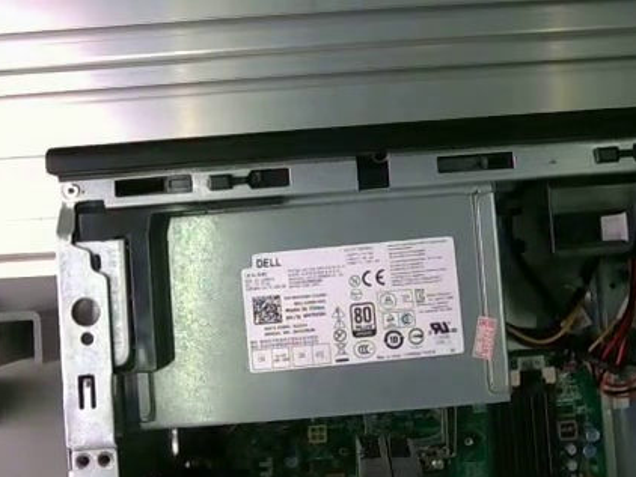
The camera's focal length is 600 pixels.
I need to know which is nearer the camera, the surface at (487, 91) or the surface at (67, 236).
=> surface at (67, 236)
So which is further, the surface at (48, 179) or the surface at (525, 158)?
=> surface at (48, 179)
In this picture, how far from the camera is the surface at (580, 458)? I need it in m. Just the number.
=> 0.346
